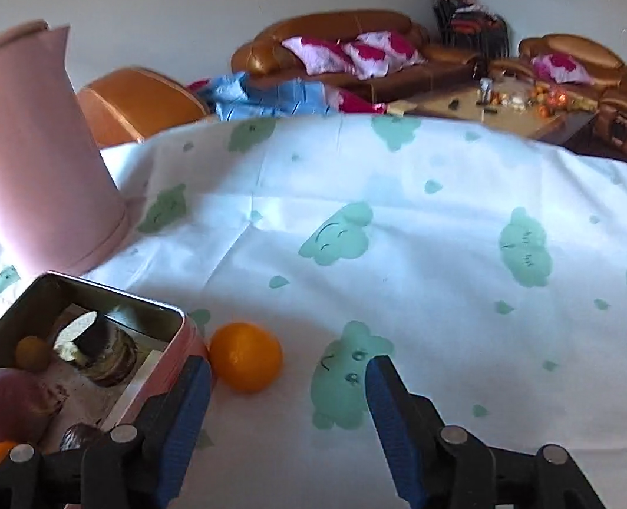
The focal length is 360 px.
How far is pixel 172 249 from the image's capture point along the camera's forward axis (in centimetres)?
28.5

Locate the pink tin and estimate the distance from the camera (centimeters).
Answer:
(175, 319), 17.6 centimeters

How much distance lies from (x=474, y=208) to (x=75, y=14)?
246.6cm

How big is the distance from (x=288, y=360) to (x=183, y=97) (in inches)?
45.69

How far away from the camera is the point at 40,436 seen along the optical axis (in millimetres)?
150

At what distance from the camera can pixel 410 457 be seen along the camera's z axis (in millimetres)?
72

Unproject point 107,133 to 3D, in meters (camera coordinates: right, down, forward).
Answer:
(-0.733, -0.449, 1.101)

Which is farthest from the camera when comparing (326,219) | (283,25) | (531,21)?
(531,21)

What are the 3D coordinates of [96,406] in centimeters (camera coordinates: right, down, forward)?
(-12.9, 9.1, 17.4)

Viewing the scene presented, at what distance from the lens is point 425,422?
8.2cm

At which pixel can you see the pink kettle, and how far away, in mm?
(29, 159), 217 mm

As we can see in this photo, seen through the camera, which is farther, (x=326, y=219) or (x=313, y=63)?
(x=313, y=63)

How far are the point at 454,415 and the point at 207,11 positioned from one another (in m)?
2.732

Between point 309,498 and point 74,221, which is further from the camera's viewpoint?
point 74,221

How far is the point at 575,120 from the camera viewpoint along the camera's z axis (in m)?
1.416

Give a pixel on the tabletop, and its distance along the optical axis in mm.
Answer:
(458,230), 262 mm

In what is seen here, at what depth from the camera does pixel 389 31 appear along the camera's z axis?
274.0cm

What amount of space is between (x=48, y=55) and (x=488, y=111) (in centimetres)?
167.9

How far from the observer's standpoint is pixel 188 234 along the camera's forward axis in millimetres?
303

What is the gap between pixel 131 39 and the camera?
182.0 cm
